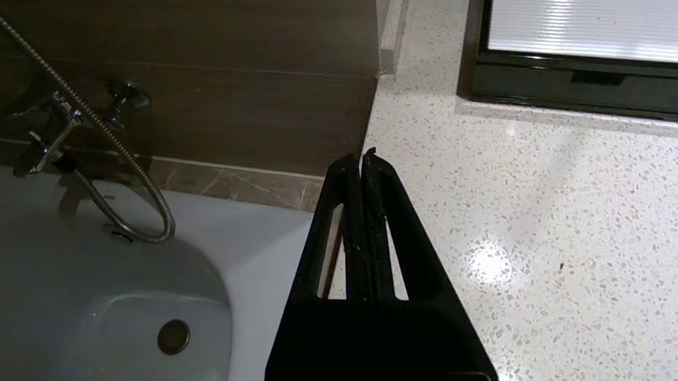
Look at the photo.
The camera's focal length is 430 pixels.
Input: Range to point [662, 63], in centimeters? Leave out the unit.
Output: 38.1
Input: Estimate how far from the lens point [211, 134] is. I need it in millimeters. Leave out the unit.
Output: 669
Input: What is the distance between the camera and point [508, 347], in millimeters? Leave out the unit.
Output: 333
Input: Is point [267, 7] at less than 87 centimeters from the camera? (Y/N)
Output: Y
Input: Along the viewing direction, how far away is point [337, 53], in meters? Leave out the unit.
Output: 0.461
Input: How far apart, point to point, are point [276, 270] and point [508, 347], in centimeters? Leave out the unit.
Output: 36.3
